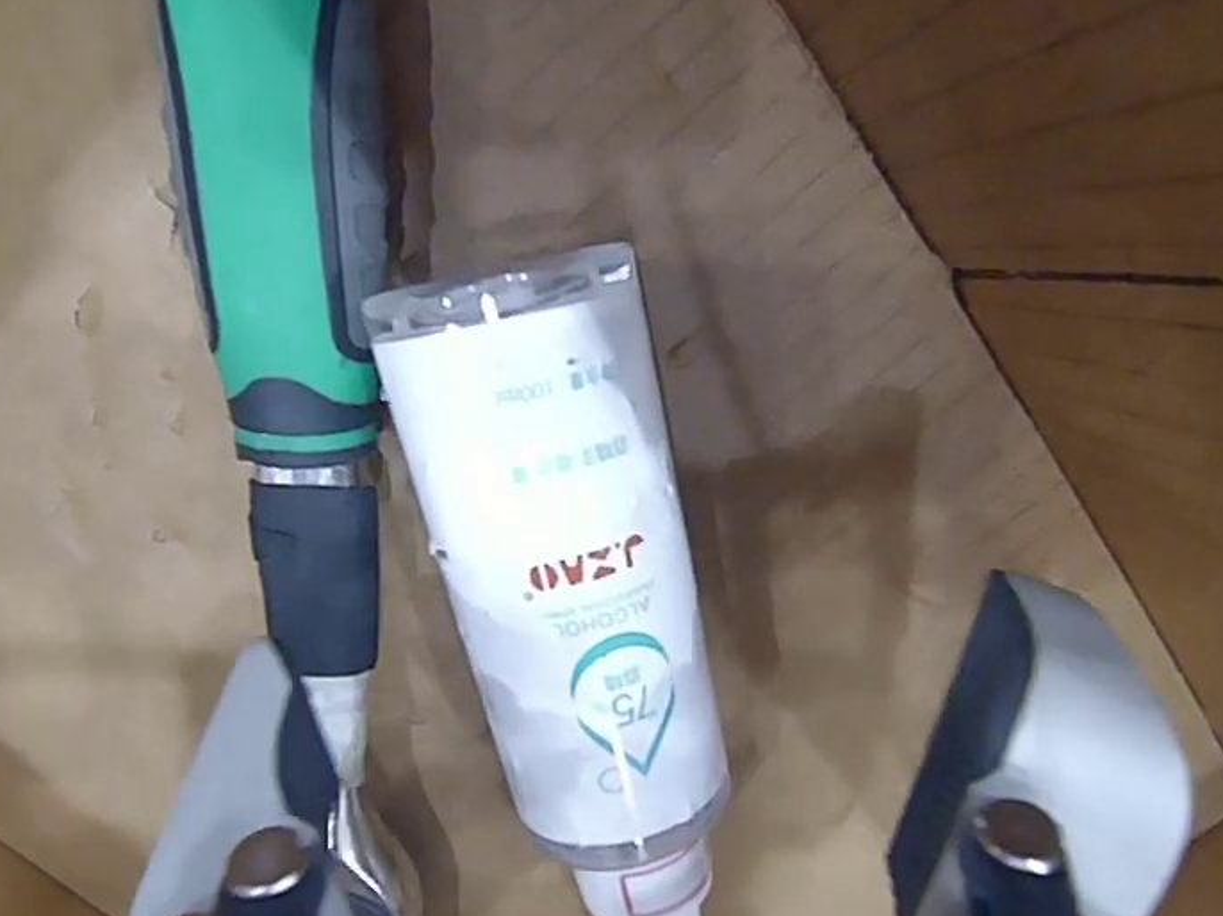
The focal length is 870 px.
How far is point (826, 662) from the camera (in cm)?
17.7
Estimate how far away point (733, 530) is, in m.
0.165
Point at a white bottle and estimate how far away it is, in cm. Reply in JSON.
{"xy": [521, 382], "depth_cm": 11.0}
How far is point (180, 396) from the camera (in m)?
0.149
